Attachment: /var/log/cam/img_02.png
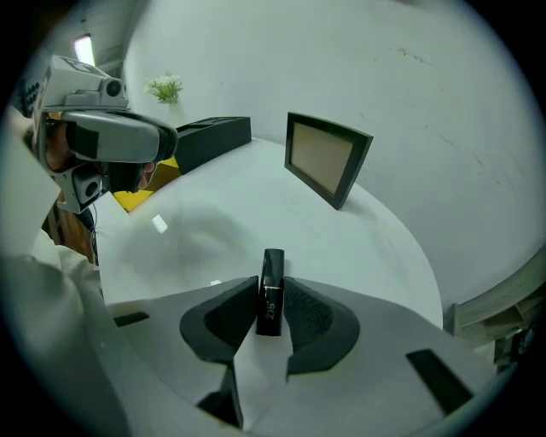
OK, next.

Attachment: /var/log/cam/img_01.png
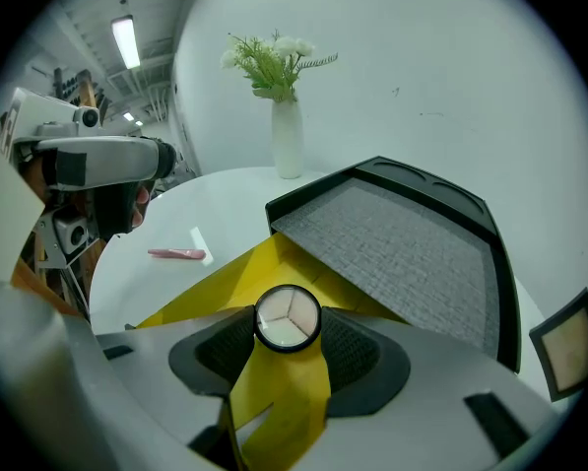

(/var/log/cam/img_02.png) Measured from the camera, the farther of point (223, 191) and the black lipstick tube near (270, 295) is point (223, 191).
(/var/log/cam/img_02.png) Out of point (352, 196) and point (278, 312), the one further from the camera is point (352, 196).
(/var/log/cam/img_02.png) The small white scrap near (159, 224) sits 6.4 in from the camera.
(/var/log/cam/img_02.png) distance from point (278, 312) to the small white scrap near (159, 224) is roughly 8.1 in
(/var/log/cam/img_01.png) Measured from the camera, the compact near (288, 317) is 3.8 in away.
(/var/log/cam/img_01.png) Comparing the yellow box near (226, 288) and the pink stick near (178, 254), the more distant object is the pink stick.
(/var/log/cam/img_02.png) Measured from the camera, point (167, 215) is 6.9 in away.
